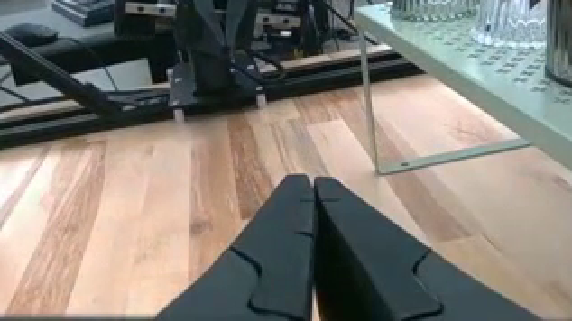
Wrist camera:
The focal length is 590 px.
(1) Would pixel [0, 256] be farther from the viewpoint than pixel [302, 219]? (yes/no)
Solution: Yes.
(2) Camera distance of pixel [549, 293] (mm)? Reply in plain English.
Solution: Pixel [549, 293] sits about 372 mm away.
(3) Work out how far pixel [461, 152] is from the camera's viewpoint. Use mm. Reply in plain English.
Solution: It's roughly 563 mm from the lens.
(4) Depth estimate for pixel [426, 215], please. Use mm. Reply in plain English.
Solution: That's 470 mm.
(5) Pixel [554, 35] or pixel [341, 152]: which one is farther away from the camera? Reply in plain English.
Solution: Pixel [341, 152].
(6) Please give distance of pixel [341, 152] from pixel [461, 152]. Use mm. Reply in plain English.
Solution: My estimate is 115 mm.
(7) how far apart pixel [302, 219] and pixel [554, 35]
Use mm. Reply in plain English.
Solution: ~221 mm
